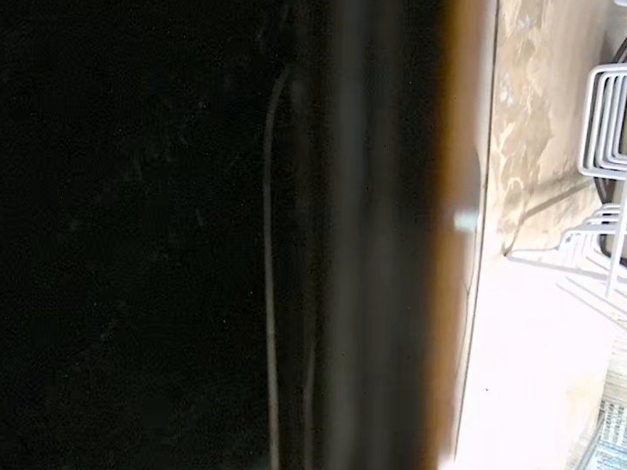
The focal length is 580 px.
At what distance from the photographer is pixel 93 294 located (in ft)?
0.365

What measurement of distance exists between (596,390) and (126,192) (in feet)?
2.547

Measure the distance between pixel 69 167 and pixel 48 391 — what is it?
0.039 meters

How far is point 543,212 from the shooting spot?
1.255 ft

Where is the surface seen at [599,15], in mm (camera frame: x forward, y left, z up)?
(403, -195, 139)

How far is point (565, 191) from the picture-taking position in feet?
1.360

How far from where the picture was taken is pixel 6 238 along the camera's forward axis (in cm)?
9.6

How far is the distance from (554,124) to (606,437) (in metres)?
0.714

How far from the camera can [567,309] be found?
0.490 m

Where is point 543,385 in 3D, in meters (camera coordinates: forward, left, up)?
(0.483, -0.199, -0.123)

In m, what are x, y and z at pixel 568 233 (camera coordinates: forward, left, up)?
(0.419, -0.187, 0.000)

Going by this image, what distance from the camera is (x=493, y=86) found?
282 millimetres

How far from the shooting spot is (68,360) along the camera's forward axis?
0.110 meters

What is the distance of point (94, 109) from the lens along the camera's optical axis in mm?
104

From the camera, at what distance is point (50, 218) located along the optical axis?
0.332 ft
